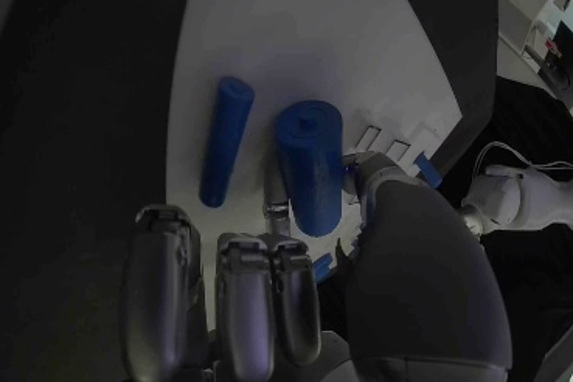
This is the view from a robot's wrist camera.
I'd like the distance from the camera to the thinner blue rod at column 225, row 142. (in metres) The thinner blue rod at column 225, row 142 sits about 0.079 metres away.
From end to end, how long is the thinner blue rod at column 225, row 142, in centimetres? Maybe 5.1 centimetres.
